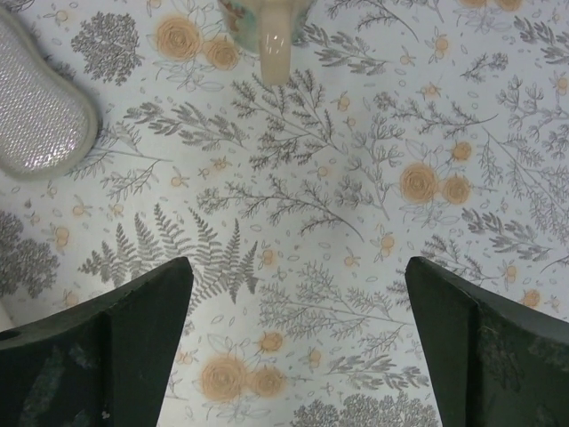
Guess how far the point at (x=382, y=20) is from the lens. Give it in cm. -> 36.6
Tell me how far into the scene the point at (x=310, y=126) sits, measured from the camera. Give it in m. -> 0.362
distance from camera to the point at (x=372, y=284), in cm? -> 37.2
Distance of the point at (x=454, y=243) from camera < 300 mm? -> nope
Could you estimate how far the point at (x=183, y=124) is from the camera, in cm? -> 35.1
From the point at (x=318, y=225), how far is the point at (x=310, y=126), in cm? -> 9.3
